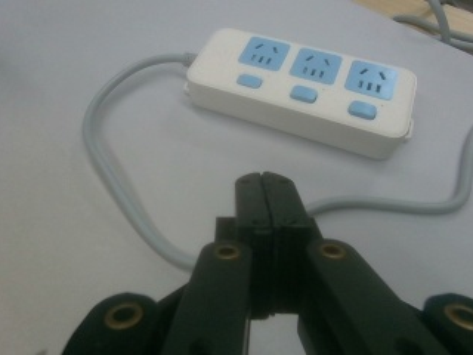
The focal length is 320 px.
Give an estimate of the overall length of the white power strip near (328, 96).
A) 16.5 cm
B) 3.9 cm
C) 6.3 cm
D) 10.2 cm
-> A)
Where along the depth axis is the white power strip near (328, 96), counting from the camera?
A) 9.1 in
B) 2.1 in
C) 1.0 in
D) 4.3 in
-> A)
